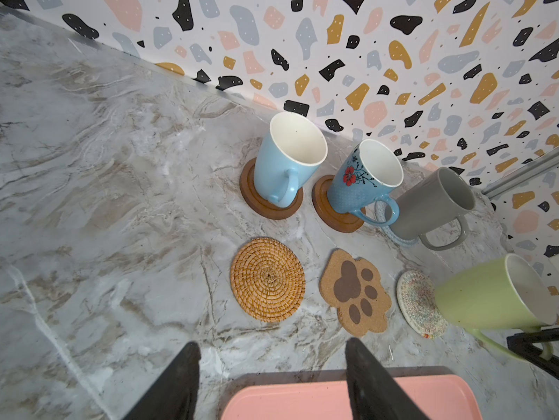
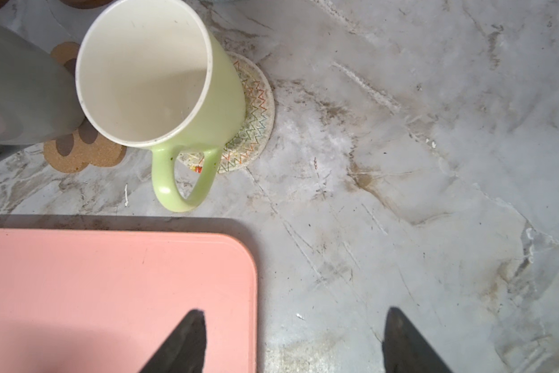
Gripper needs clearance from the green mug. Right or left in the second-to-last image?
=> left
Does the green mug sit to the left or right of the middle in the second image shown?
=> left
